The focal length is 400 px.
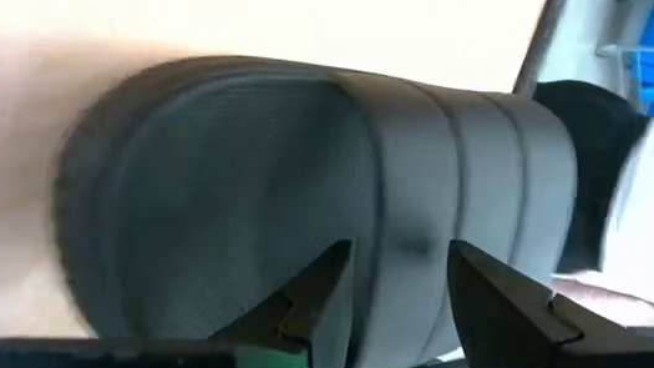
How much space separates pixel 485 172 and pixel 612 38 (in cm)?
388.0

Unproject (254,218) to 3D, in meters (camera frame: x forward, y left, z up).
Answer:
(0.116, 0.020, -0.010)

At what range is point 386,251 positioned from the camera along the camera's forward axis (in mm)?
111

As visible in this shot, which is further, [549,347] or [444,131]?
[444,131]

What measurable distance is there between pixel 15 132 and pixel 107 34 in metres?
0.029

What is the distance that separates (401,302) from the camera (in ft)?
0.375

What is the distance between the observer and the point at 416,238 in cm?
11.4

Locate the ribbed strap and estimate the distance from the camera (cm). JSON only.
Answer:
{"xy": [422, 170], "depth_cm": 11.3}

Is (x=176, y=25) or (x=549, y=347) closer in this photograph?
(x=549, y=347)

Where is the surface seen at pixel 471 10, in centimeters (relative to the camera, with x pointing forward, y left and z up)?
(20.3, -7.4, 8.9)

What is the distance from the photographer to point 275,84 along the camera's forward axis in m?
0.109

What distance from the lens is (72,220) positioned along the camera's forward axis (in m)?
0.096

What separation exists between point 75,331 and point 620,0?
13.311 ft

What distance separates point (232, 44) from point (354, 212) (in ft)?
0.193

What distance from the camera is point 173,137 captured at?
0.324 feet

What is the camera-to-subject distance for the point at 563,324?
5.8 cm

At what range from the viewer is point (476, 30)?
0.212 metres
